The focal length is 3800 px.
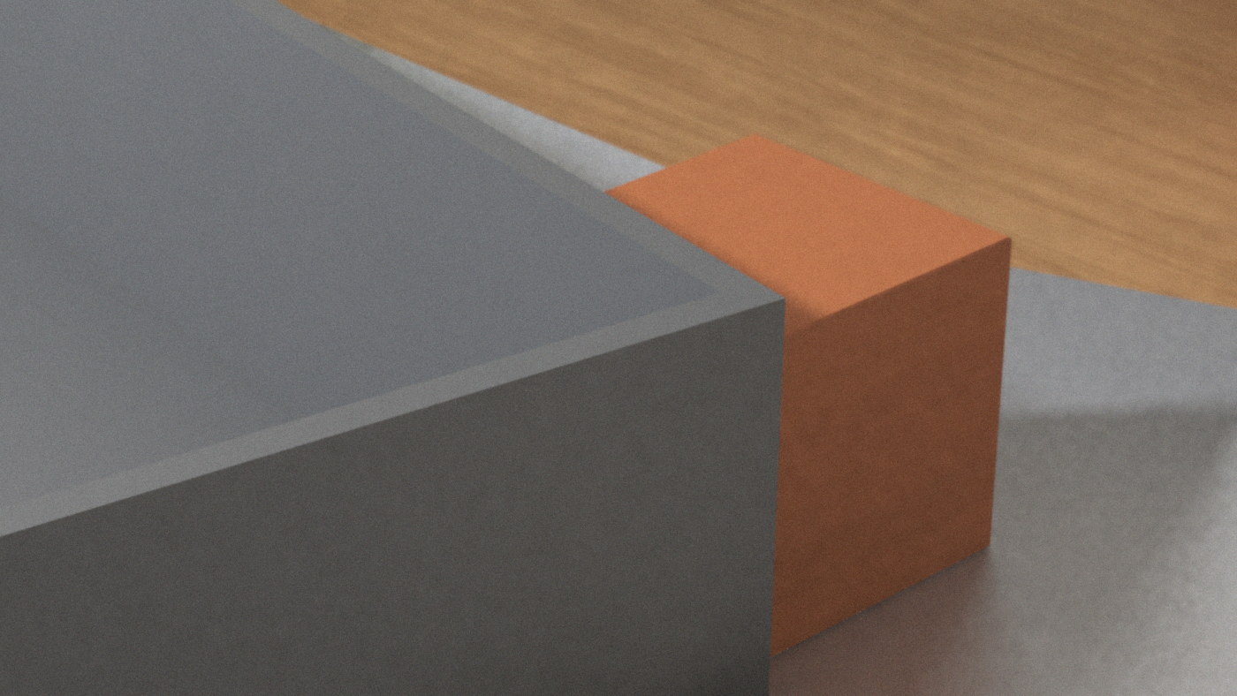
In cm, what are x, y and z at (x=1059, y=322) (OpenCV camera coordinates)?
(8.4, -0.5, 72.7)

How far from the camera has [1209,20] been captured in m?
2.57

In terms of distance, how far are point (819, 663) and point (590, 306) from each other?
71 mm

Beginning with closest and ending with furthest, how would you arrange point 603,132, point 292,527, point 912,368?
point 292,527
point 912,368
point 603,132

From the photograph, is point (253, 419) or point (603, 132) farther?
point (603, 132)

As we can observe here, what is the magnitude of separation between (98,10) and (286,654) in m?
0.21

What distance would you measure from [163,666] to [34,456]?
6.11 inches

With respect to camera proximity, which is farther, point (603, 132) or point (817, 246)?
point (603, 132)

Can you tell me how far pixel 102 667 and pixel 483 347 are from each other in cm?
12.9

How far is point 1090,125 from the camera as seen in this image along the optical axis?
7.870 ft

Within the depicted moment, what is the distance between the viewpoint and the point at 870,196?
0.64 m

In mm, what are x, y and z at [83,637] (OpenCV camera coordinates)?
(-71, 39, 506)

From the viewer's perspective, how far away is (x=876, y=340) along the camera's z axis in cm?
60.5

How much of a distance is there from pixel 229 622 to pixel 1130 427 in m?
0.22

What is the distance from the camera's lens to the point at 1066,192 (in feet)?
7.56

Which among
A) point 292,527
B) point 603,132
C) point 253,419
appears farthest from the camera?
point 603,132

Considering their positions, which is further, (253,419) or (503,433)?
(253,419)

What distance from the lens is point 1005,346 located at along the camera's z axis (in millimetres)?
717

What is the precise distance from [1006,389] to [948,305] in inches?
3.49

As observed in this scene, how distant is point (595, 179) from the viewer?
2.580ft

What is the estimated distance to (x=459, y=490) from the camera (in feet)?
1.76

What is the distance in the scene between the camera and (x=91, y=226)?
2.404 feet

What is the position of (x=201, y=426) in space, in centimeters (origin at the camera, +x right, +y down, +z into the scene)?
(-7.4, 1.4, 67.6)
